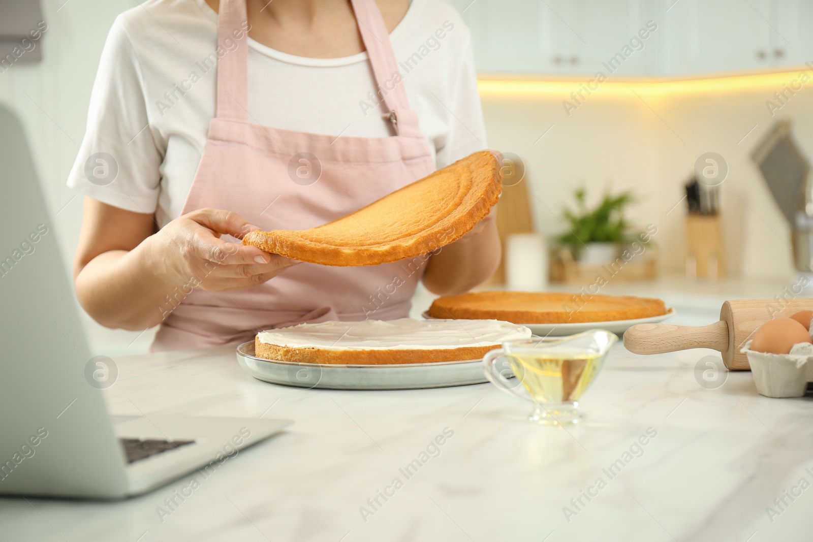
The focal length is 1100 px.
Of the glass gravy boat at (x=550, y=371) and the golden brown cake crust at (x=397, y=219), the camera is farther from the golden brown cake crust.
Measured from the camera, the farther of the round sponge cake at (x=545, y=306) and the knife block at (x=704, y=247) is the knife block.
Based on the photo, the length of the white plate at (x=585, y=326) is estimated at 26.2 centimetres.
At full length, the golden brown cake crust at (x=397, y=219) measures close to 25.2 centimetres.
